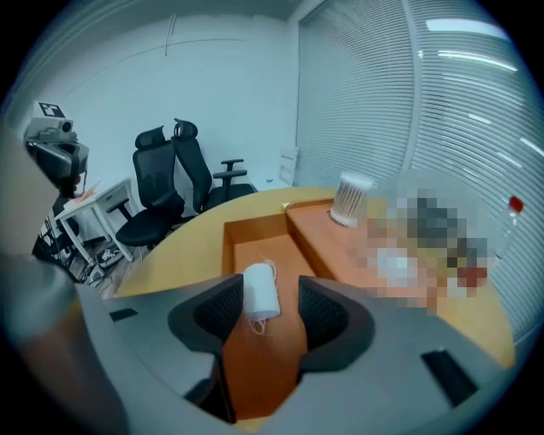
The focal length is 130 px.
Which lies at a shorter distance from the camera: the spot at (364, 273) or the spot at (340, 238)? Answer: Going with the spot at (364, 273).
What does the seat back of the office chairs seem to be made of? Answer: Black mesh fabric
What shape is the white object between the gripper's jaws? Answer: It is roughly cylindrical.
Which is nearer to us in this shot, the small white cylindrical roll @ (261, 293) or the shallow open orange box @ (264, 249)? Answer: The nearer one is the small white cylindrical roll.
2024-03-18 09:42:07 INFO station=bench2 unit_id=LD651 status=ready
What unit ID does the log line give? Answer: The log line gives the unit ID LD651.
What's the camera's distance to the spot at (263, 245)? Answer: 24.5 centimeters.
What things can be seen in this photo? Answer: There are two black office chairs, a round table, an orange box, a white cylindrical object with strings, a clear container of white sticks, window blinds and a small white desk.
